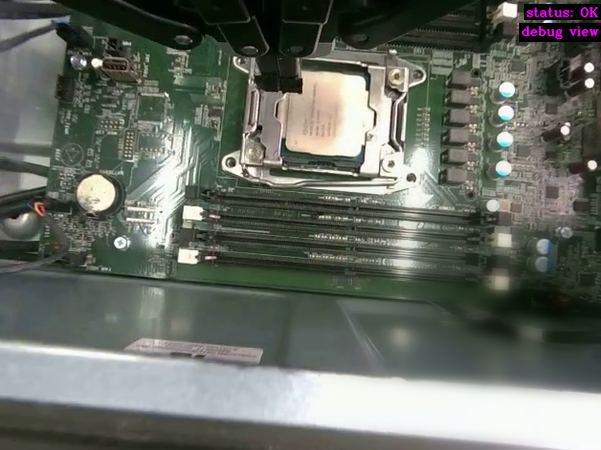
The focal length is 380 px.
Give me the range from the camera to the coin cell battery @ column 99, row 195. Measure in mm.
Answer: 194
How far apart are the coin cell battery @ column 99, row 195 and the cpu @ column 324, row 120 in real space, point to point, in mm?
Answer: 122
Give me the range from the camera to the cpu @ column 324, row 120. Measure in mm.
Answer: 193
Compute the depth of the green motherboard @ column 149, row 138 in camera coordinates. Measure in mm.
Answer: 202
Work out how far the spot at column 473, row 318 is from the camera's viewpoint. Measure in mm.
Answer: 171
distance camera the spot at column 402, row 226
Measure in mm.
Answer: 197
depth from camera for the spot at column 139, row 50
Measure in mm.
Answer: 205
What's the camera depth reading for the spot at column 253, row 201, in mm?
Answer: 198
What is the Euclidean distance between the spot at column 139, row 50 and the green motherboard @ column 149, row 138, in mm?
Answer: 50
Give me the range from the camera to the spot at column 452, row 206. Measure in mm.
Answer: 199
